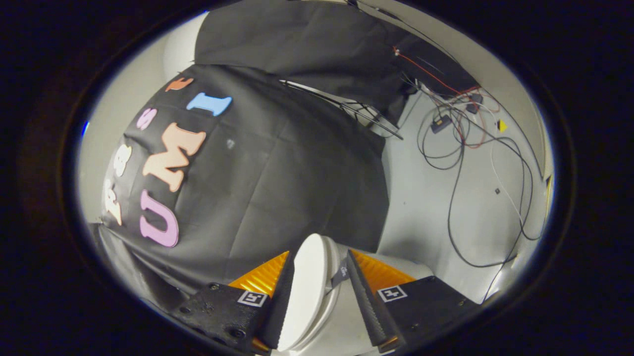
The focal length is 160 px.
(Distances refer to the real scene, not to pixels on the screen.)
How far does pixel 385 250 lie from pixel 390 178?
1.357ft

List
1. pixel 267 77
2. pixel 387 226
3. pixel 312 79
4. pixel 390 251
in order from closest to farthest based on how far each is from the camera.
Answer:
pixel 390 251 < pixel 387 226 < pixel 267 77 < pixel 312 79

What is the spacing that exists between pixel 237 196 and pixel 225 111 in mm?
507

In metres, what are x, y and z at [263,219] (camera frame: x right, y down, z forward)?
(-0.231, 0.176, 0.594)

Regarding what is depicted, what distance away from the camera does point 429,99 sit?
1.875ft

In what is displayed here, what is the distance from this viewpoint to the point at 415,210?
0.48 metres

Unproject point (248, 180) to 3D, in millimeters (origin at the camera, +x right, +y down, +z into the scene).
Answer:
(-299, -2, 606)

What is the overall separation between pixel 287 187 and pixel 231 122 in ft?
1.52

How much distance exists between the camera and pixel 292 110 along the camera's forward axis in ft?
2.21

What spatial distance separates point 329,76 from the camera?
2.632ft

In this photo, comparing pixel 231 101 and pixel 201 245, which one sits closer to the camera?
pixel 201 245

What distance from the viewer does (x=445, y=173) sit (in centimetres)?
39.1

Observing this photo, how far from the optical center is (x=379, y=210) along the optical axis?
2.147 feet

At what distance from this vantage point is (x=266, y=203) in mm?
603

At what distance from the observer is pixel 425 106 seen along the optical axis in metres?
0.60

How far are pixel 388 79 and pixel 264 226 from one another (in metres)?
1.18

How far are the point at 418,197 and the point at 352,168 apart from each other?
315mm

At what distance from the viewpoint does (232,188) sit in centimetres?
59.4

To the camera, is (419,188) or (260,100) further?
(260,100)

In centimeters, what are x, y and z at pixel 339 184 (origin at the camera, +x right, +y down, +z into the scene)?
(7.2, 1.5, 65.8)

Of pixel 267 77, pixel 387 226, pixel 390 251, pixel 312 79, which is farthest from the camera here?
pixel 312 79

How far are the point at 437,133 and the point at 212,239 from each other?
109.0 cm

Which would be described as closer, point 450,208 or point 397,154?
point 450,208
